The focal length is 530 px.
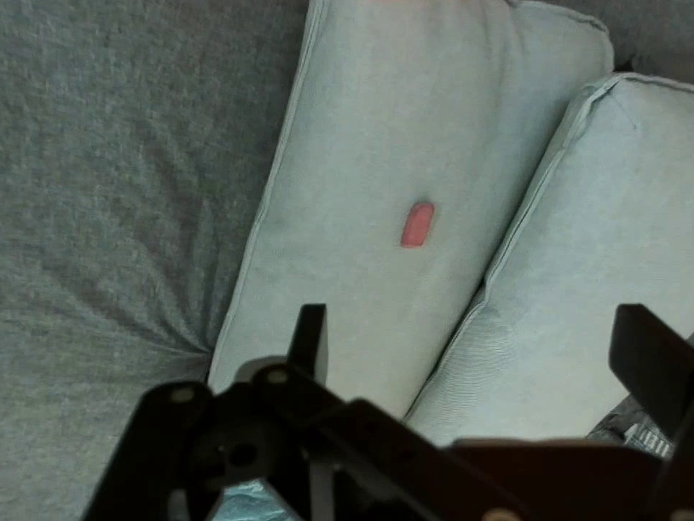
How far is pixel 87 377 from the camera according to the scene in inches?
34.02

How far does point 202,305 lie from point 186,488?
2.535 feet

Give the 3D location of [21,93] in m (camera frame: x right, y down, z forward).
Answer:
(-0.365, -0.187, 0.614)

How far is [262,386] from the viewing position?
112 mm

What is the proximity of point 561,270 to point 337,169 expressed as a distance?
264 millimetres

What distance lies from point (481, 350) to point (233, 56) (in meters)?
0.472

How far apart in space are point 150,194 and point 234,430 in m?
0.663

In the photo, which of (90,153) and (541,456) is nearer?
(541,456)

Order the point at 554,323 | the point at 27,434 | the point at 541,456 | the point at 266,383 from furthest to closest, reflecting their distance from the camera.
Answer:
the point at 27,434 > the point at 554,323 > the point at 266,383 > the point at 541,456

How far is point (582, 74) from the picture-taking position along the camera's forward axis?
551 millimetres

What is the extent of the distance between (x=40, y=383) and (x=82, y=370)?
7.0 cm

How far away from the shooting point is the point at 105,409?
0.910m

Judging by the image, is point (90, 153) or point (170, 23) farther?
point (90, 153)

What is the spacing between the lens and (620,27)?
65.7 centimetres

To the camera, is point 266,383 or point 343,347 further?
point 343,347

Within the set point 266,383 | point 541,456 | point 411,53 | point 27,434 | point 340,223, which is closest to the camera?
point 541,456

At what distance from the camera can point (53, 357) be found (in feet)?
2.721

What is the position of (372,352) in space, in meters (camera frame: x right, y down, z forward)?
(0.033, 0.118, 0.678)

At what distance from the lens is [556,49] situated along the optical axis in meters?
0.537

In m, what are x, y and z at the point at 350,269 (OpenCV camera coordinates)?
(0.004, 0.010, 0.589)

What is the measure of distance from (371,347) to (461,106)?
0.318 metres

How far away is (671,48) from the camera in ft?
2.264

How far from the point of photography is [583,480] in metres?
0.085
